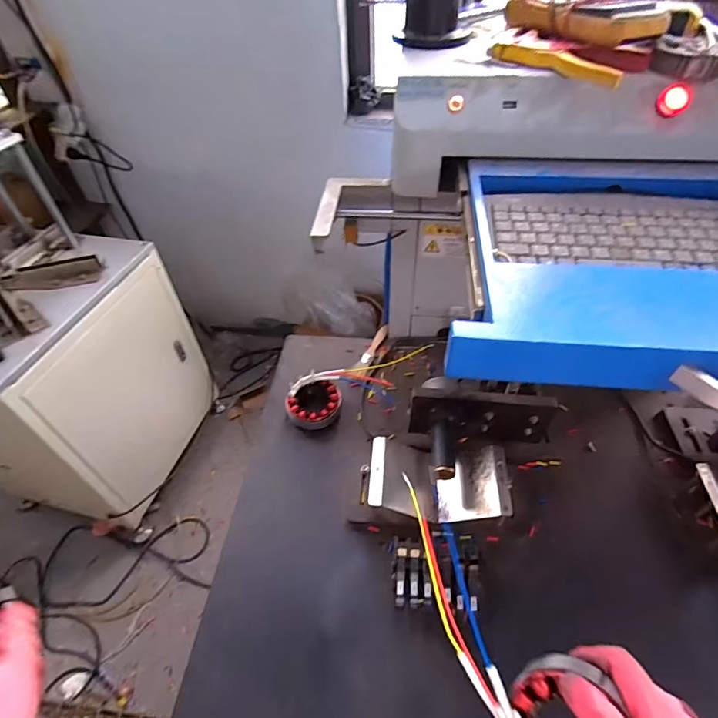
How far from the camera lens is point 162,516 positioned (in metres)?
1.433

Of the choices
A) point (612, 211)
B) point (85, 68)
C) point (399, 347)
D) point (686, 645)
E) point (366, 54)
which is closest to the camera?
point (612, 211)

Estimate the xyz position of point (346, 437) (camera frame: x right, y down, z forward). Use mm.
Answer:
(-20, 127, 695)

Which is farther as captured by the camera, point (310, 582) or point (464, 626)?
point (310, 582)

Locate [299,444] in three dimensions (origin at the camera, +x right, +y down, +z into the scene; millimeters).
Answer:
(-96, 138, 692)

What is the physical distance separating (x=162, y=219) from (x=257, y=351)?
651mm

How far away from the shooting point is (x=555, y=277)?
36.7 cm

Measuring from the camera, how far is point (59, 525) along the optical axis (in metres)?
1.475

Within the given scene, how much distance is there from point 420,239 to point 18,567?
1602 millimetres

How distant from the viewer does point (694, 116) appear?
0.473 meters

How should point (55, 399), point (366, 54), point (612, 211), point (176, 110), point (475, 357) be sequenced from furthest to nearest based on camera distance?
point (176, 110), point (366, 54), point (55, 399), point (612, 211), point (475, 357)

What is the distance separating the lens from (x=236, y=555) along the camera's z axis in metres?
0.557

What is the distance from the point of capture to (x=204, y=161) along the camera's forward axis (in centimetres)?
165.6

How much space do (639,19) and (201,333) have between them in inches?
71.69

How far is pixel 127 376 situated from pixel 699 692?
1.313 metres

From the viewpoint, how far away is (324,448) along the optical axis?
687 millimetres

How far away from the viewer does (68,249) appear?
116.3 cm

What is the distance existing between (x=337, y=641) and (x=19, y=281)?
1094 millimetres

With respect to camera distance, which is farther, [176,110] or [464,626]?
[176,110]

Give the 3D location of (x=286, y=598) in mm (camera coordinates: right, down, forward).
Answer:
(-91, 301, 543)

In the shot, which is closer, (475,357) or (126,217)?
(475,357)

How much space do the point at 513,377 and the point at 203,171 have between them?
5.529 feet

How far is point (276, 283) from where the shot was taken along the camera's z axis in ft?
6.697
